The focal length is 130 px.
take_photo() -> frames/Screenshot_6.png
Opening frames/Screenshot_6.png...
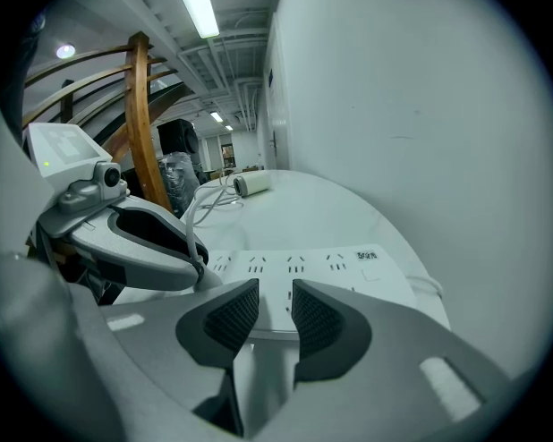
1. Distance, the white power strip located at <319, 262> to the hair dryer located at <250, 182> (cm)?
Straight line: 34.2cm.
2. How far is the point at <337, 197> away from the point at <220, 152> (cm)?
443.0cm
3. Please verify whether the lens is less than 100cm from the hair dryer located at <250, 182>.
yes
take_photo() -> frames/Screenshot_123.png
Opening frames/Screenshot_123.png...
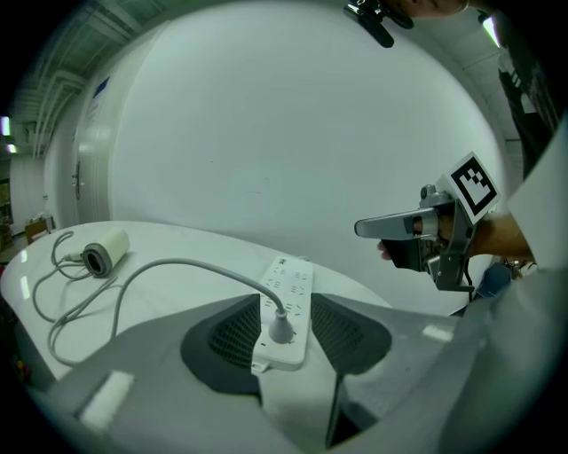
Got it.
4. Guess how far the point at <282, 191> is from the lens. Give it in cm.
Maybe 42.7cm.
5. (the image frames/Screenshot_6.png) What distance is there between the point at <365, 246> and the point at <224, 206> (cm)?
Close to 36.2cm.
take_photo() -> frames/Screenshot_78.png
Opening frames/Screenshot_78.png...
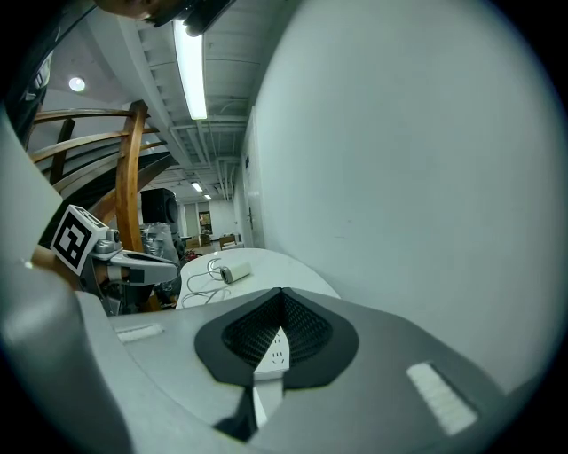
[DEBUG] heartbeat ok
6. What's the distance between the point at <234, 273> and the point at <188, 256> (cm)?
~217.7cm
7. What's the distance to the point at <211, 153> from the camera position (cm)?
Approximately 229.9cm.
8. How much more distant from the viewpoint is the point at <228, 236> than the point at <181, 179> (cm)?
About 119.7cm further away.
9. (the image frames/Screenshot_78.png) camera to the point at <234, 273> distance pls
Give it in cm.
About 48.7cm from the camera.
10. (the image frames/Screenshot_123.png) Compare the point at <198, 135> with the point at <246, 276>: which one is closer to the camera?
Pretty sure it's the point at <246, 276>.
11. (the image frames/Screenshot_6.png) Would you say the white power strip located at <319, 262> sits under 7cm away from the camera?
no
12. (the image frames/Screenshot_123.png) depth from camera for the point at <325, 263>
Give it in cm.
Roughly 49.7cm from the viewpoint.
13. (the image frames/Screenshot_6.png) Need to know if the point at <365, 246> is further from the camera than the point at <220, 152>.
no
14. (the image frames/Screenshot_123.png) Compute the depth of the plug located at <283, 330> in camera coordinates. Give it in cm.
About 12.3cm from the camera.
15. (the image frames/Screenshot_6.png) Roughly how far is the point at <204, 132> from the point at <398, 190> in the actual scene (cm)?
That's roughly 486.4cm.
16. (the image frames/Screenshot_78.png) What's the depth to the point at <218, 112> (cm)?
137.5cm, roughly.
